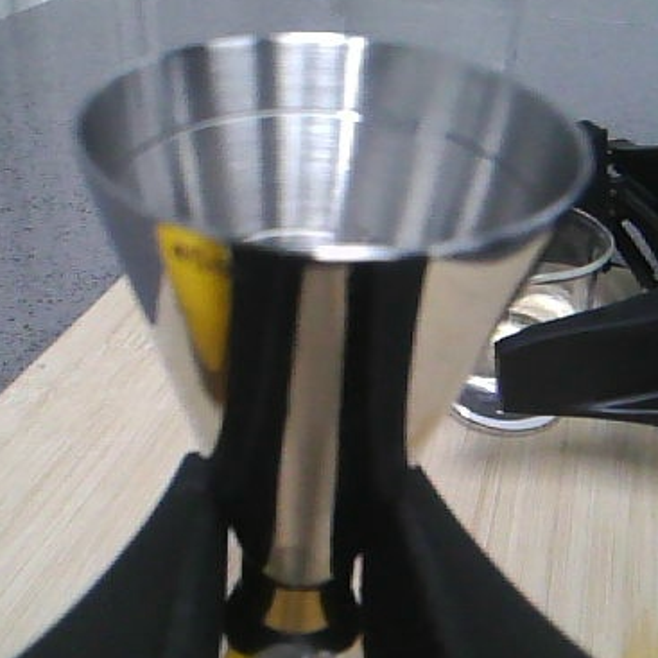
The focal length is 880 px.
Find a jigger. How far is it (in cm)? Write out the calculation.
Location: (330, 205)
Opposite edges: (304, 34), (304, 646)
Apparent size = 646 - 34 = 612 px
True size: about 7.6 cm
Depth = focal length * true size / apparent size = 880 * 7.6 / 612 = 10.9 cm
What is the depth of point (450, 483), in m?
0.260
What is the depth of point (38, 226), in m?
0.433
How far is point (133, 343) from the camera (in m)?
0.319
